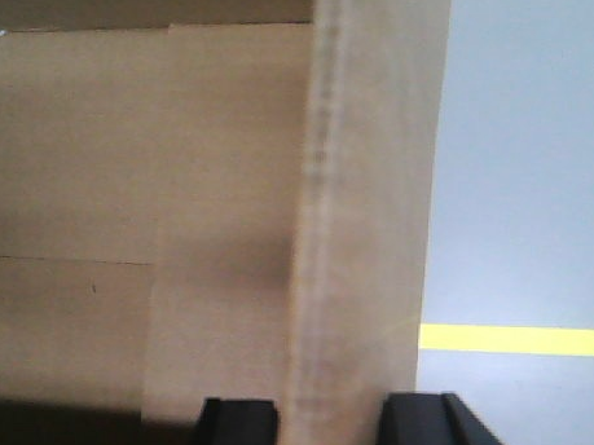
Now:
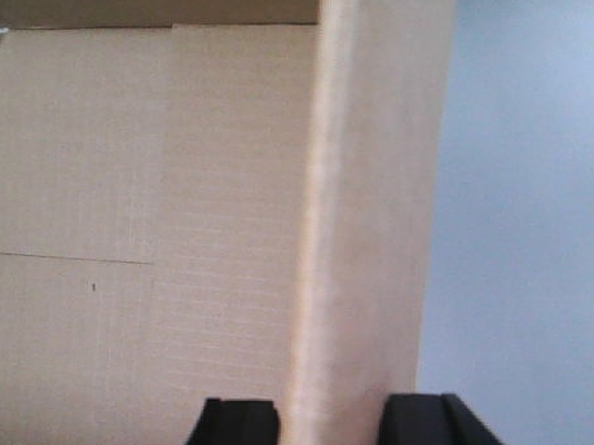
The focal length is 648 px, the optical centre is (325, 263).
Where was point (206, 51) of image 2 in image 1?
[202, 49]
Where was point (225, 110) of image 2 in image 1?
[222, 109]
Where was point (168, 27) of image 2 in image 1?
[165, 28]
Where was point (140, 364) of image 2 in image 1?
[139, 365]
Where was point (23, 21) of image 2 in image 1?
[18, 21]
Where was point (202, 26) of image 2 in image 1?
[198, 25]
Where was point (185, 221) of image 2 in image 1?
[183, 221]
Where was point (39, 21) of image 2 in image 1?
[34, 21]
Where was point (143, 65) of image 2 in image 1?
[138, 64]
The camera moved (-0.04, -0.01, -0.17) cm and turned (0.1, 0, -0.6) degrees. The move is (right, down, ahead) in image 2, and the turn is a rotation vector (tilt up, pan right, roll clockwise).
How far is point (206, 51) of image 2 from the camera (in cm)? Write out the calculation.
Match in image 1: (202, 49)
Lens distortion: small
Corrected for the turn = (202, 49) rotated by (-0.1, 0, 0.6) degrees = (204, 49)
Shift in x = 204 - 206 = -2 px, too small to triangulate
Depth ≈ 33.1 cm
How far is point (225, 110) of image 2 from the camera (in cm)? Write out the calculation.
Match in image 1: (222, 109)
Lens distortion: small
Corrected for the turn = (222, 109) rotated by (-0.1, 0, 0.6) degrees = (224, 109)
Shift in x = 224 - 225 = -1 px, too small to triangulate
Depth ≈ 32.7 cm
